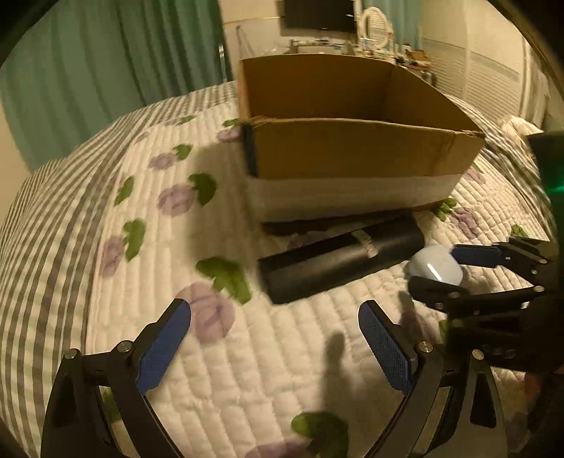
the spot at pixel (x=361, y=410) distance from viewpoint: 9 cm
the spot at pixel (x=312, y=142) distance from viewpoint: 11 cm
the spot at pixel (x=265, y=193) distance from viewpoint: 14 cm
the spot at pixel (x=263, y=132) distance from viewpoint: 10 cm
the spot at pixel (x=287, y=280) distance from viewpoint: 15 cm
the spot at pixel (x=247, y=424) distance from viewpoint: 9 cm
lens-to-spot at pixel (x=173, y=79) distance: 150 cm
